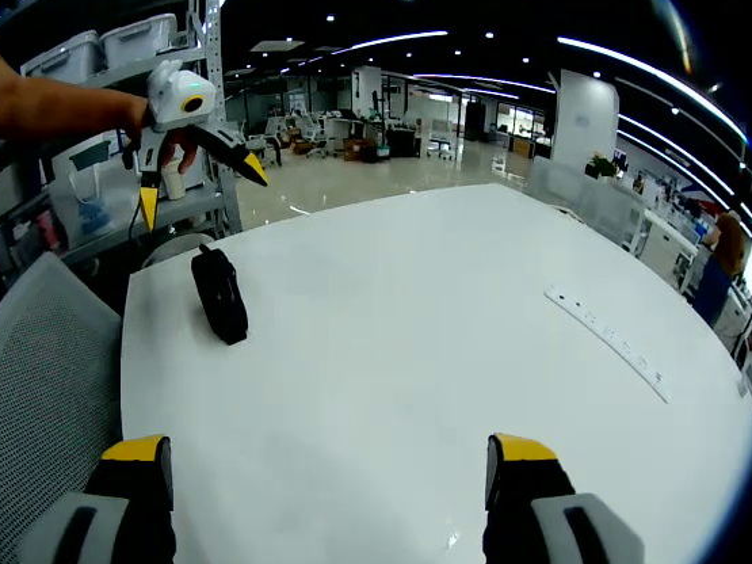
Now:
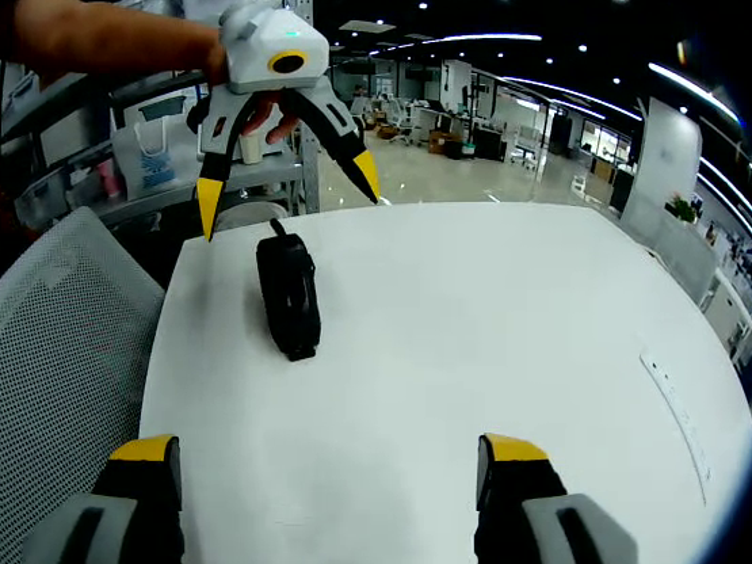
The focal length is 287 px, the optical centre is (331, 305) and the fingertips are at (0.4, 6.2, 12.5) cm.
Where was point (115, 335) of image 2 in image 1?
[88, 357]
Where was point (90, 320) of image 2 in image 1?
[66, 346]
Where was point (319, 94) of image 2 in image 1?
[211, 125]
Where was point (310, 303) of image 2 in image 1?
[236, 296]
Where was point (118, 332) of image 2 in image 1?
[89, 355]
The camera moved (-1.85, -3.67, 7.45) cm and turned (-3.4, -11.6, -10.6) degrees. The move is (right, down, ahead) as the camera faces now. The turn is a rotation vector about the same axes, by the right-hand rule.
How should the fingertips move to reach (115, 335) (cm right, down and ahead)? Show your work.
Match in image 1: (88, 357)
Lens distortion: too large to triangulate
Depth by eye ≈ 24.3 cm
Right of the camera ≈ -23.1 cm
Down from the camera ≈ 3.2 cm
From the fingertips = (right, down, depth) - fingertips = (-23.1, 3.2, 24.3) - (0.4, 6.2, 12.5) = (-23.5, -3.0, 11.8) cm
Is that point where the fingertips would close? no
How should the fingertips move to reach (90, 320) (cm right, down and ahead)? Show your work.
Match in image 1: (66, 346)
Lens distortion: too large to triangulate
Depth by eye ≈ 21.1 cm
Right of the camera ≈ -24.1 cm
Down from the camera ≈ 1.5 cm
From the fingertips = (right, down, depth) - fingertips = (-24.1, 1.5, 21.1) - (0.4, 6.2, 12.5) = (-24.5, -4.7, 8.6) cm
Is that point where the fingertips would close? no
